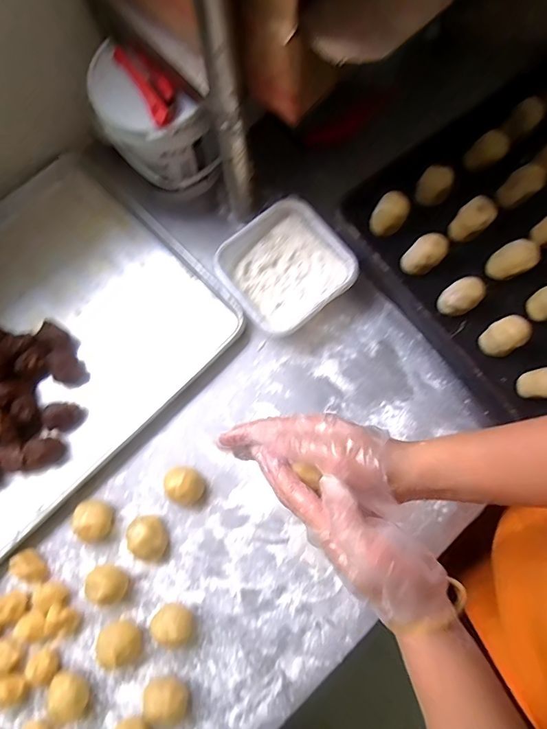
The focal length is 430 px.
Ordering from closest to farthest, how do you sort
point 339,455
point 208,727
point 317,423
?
1. point 339,455
2. point 317,423
3. point 208,727

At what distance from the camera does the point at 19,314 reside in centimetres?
63.3

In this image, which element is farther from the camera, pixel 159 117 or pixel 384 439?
pixel 159 117

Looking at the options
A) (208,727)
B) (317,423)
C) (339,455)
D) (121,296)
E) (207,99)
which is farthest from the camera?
(121,296)

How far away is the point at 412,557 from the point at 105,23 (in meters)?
0.674

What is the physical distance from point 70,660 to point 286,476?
0.405 meters

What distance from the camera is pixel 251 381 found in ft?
2.025

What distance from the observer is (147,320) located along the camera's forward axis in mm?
658

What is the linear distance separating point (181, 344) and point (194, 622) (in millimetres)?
370

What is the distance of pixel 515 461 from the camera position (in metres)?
0.337

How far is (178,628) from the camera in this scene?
51.1 cm

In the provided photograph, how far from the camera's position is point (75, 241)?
666 mm

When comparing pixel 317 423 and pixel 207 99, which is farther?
pixel 207 99

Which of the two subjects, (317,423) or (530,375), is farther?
(530,375)

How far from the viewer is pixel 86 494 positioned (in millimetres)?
580

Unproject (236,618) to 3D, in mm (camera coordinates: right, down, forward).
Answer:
(-46, 317, 541)

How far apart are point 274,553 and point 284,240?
43.1cm

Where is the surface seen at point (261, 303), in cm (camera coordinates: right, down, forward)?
(-1.7, -8.8, 61.8)

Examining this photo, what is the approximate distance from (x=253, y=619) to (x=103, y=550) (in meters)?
0.210

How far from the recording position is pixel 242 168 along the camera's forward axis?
0.556 m

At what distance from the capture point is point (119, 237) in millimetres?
662

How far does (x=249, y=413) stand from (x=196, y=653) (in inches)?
11.94

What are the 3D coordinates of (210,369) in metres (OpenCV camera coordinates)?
(-0.092, 0.008, 0.636)
